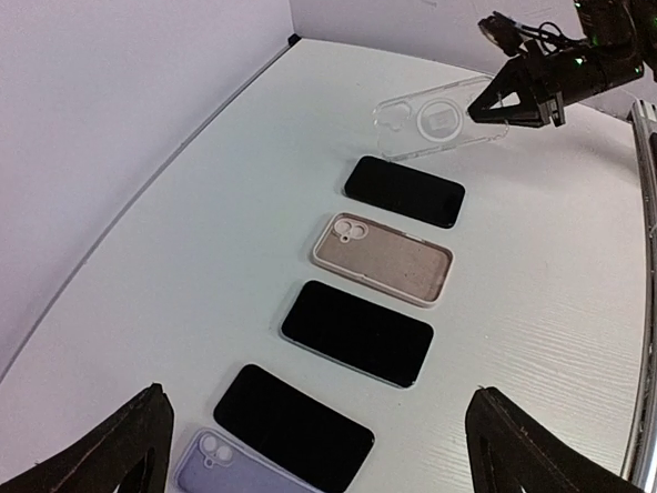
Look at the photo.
Still short of the lilac phone case seen at (213, 466) after the jaws advance 16 centimeters straight ahead?

No

How far across, left or right, is the bare black phone seen at (353, 332) from the jaws?

3.1 centimeters right

How far must you still advance to be level with the bare black phone seen at (353, 332)?

22.2 centimeters

What's the planar correction from the current tool axis to the lilac phone case seen at (213, 466)?

10.3 centimeters left; 25.0 centimeters down

The beige case seen at (359, 249) is on the left or the right of the end effector?

Right

Is the beige case seen at (359, 249) beyond where the jaws end up after a 20 centimeters advance along their pointing direction?

Yes

